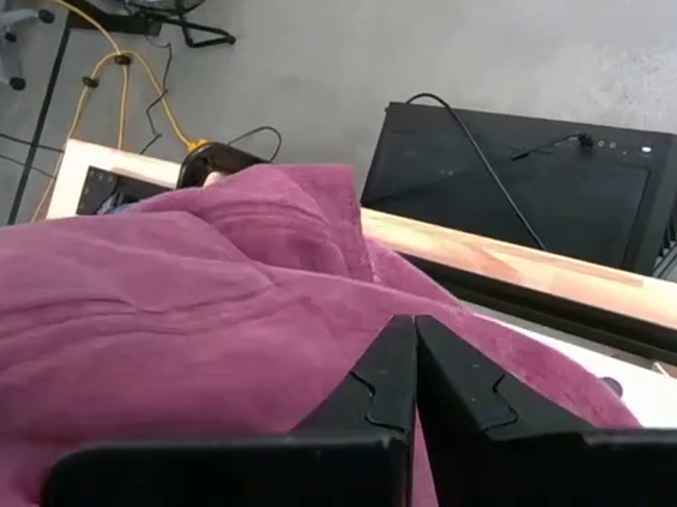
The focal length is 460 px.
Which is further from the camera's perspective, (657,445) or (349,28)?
(349,28)

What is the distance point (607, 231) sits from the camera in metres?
0.56

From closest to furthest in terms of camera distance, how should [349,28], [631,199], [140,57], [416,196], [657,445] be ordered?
[657,445]
[631,199]
[416,196]
[349,28]
[140,57]

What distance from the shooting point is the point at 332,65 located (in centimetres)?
148.8

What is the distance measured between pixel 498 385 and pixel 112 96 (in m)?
2.46

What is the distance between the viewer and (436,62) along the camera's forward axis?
128.4cm

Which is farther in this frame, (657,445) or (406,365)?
(406,365)

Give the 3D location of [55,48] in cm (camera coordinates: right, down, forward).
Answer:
(-147.8, -107.8, 250.4)

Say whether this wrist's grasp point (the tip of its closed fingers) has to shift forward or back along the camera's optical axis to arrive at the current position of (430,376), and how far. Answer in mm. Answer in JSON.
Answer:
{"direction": "back", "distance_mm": 26}

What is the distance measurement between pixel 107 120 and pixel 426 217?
1965 mm

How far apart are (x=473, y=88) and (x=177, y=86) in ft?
4.14

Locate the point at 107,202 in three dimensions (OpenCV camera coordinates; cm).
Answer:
(-25.5, -5.7, 52.8)

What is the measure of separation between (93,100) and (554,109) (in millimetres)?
2083

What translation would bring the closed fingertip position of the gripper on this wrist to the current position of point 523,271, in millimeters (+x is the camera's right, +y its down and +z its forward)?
(103, -7, 183)

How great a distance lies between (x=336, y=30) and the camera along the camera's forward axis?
1.50 m

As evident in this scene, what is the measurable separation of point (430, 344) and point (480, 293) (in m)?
0.24

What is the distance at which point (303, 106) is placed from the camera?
153.4 cm

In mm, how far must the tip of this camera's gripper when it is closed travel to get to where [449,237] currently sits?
225

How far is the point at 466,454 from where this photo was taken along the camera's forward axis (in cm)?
6.4

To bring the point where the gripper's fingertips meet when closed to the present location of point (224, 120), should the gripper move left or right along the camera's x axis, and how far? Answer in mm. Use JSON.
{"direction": "left", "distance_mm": 437}

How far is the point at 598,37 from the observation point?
1.05 meters

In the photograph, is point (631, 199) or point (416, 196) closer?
point (631, 199)

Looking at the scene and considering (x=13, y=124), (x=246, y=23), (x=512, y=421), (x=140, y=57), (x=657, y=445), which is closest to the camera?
(x=657, y=445)

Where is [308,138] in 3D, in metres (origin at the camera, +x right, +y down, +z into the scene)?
(-0.095, -0.375, 1.505)

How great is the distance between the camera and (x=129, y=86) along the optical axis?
6.900ft

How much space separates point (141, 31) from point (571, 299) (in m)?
2.31

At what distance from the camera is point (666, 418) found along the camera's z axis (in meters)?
0.14
